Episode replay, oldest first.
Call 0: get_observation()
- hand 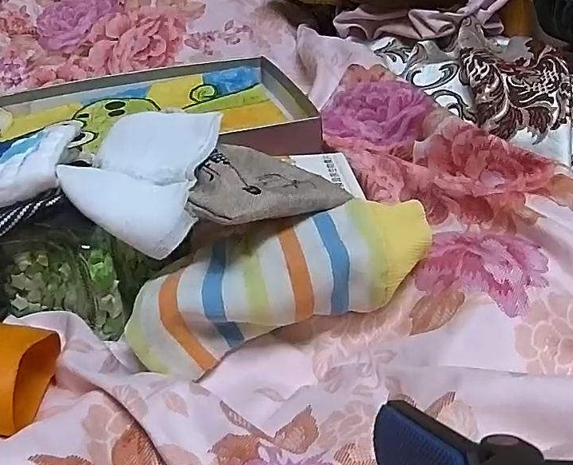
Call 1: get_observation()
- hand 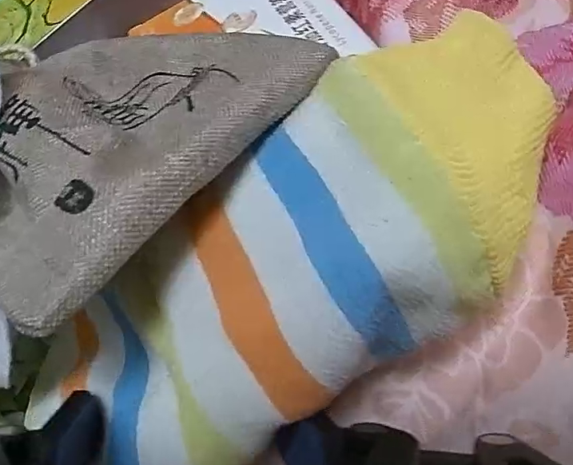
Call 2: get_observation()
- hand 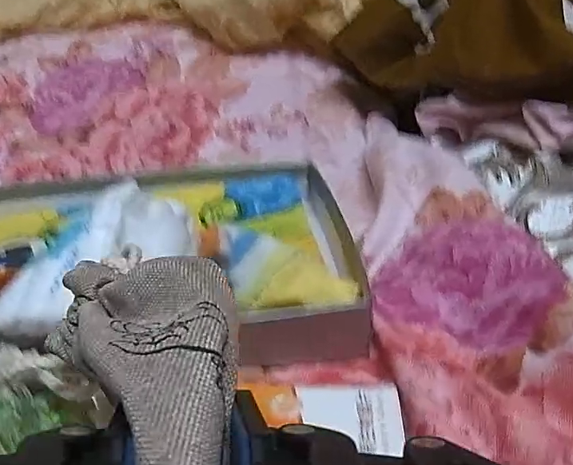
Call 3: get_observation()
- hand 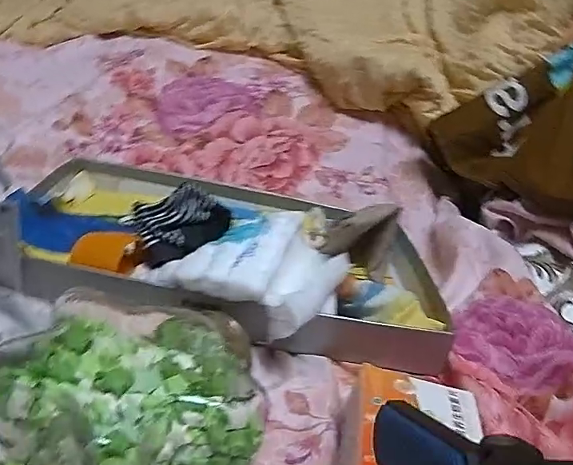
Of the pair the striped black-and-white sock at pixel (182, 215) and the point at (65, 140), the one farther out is the point at (65, 140).
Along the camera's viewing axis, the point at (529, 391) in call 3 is 40.7 centimeters out.
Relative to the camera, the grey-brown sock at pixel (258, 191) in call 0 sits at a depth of 34.5 centimeters.
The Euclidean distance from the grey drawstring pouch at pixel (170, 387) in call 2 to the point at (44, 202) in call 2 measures 46.2 centimeters.
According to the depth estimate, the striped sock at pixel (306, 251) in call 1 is 12.9 centimeters from the camera.
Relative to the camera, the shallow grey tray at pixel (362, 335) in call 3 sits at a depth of 40.3 centimeters.
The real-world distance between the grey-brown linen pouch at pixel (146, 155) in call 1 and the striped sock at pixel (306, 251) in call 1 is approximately 4.4 centimeters.
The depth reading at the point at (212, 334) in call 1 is 13.2 centimeters.
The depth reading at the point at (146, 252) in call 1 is 14.9 centimeters.
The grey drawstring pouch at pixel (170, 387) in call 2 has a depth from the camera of 11.5 centimeters.
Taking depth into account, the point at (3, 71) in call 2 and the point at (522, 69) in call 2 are 59.4 centimeters apart.
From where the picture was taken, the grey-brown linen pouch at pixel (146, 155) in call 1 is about 13.6 centimeters away.
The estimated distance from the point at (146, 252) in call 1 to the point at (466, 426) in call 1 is 9.7 centimeters.
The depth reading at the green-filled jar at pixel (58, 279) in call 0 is 36.5 centimeters.
